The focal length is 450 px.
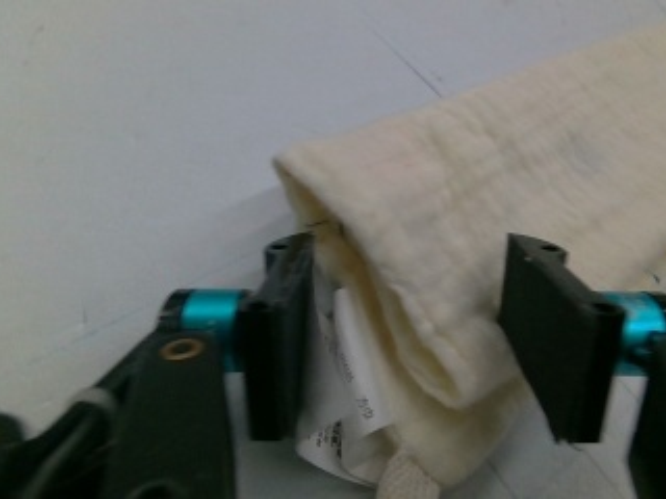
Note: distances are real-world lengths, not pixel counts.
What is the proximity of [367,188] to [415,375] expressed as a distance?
3.7 cm

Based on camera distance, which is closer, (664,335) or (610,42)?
(664,335)

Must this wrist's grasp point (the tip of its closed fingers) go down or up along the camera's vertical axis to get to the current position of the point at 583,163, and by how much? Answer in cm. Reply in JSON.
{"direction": "up", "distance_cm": 3.0}

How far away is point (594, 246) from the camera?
9.5cm

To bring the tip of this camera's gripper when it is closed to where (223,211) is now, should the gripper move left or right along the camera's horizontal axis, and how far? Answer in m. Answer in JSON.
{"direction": "left", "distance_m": 0.048}

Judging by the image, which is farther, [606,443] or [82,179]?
[82,179]

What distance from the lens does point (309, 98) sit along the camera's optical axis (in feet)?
0.482

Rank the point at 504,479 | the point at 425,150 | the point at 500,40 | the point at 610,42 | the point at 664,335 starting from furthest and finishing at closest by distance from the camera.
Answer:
the point at 500,40, the point at 610,42, the point at 425,150, the point at 504,479, the point at 664,335

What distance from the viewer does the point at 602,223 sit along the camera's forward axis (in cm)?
10.7

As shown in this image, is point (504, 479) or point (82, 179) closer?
point (504, 479)

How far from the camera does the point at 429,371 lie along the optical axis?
0.078 m

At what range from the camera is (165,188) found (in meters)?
0.125

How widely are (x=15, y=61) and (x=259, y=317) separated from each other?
13.8cm

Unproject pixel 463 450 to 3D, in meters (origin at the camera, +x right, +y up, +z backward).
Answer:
(0.023, -0.035, -0.077)

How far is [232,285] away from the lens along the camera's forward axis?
0.365ft

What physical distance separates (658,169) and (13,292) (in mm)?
167

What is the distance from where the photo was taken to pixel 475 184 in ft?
0.363

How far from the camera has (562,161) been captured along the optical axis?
0.387 ft

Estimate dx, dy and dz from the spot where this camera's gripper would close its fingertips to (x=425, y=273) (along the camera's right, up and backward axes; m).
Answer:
(-0.001, 0.002, 0.028)

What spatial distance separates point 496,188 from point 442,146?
0.017 meters

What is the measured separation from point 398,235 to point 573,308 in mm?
33

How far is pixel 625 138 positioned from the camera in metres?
0.124

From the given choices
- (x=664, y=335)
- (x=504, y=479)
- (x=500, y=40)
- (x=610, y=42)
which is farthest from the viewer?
(x=500, y=40)

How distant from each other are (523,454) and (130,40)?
0.170 m

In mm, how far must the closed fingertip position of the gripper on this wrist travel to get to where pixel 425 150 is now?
31

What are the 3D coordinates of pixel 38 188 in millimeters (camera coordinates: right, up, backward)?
(-77, 16, -123)

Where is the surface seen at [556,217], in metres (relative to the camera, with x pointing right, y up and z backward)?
(0.053, 0.008, -0.104)
